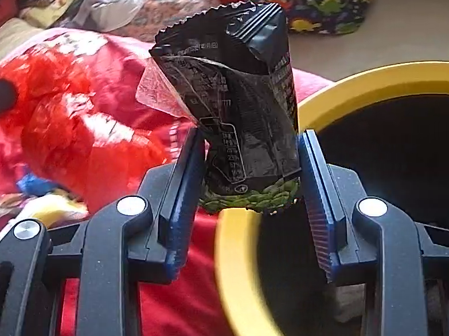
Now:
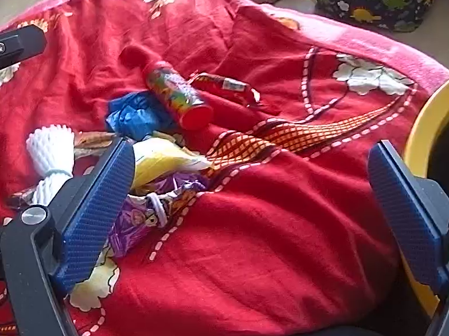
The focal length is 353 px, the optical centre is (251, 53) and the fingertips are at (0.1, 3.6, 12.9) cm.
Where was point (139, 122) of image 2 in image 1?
[41, 182]
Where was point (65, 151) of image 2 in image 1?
out of view
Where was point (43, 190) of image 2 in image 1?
out of view
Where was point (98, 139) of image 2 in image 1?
[13, 199]
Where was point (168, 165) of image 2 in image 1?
[53, 217]
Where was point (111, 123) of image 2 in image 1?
[22, 185]
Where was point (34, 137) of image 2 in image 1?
out of view
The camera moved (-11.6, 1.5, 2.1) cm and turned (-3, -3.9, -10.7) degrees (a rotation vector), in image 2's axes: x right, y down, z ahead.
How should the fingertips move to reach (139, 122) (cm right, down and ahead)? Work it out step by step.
Match in image 1: (41, 182)
Lens distortion: too large to triangulate
Depth by eye ≈ 29.6 cm
Right of the camera ≈ -10.0 cm
Down from the camera ≈ 6.2 cm
From the fingertips = (right, down, depth) − fingertips = (-10.0, 6.2, 29.6) − (0.1, 3.6, 12.9) = (-10.1, 2.6, 16.7) cm
Between the fingers? no
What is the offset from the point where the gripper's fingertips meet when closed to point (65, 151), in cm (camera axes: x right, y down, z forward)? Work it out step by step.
Match in image 1: out of view, so can't triangulate
Depth by eye ≈ 25.3 cm
Right of the camera ≈ -15.4 cm
Down from the camera ≈ 8.2 cm
From the fingertips = (right, down, depth) − fingertips = (-15.4, 8.2, 25.3) − (0.1, 3.6, 12.9) = (-15.5, 4.6, 12.4) cm
Between the fingers? no
